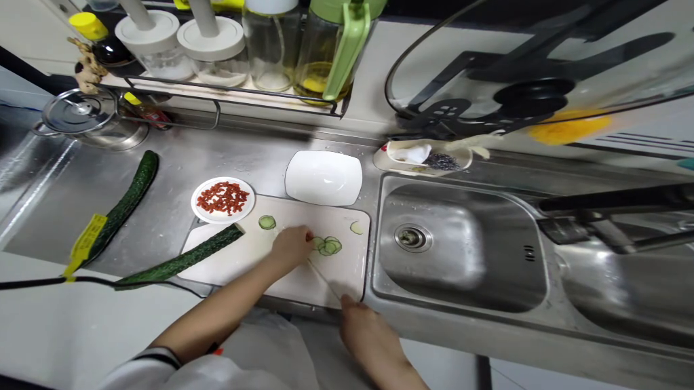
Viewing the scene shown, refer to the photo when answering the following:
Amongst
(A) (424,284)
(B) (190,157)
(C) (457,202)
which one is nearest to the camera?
(B) (190,157)

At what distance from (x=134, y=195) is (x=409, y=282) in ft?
2.634

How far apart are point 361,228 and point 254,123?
0.440 m

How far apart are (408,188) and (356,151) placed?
0.270 metres

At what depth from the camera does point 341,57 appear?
0.183m

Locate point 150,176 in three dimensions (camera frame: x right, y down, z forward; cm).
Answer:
(-46.9, -5.1, 40.5)

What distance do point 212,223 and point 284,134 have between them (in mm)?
355

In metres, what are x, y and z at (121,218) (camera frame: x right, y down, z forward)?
(-0.504, 0.082, 0.373)

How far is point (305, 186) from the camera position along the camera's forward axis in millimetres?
523

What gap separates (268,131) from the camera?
53.2 cm

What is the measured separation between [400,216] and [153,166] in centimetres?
76.4

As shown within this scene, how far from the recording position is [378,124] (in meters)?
0.527

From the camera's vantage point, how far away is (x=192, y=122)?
19.53 inches

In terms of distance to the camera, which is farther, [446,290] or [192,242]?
[446,290]

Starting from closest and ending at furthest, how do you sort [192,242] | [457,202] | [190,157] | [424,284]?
[192,242]
[190,157]
[424,284]
[457,202]

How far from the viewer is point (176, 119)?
47.8 centimetres

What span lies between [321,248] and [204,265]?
0.848 feet

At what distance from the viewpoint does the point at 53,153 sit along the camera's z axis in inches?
13.88

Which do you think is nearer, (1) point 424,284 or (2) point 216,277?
(2) point 216,277

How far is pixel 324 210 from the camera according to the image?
528 mm

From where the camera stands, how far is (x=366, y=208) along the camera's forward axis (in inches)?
22.17

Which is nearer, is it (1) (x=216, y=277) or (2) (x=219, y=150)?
(1) (x=216, y=277)

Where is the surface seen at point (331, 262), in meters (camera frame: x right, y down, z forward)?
(-0.038, 0.190, 0.502)
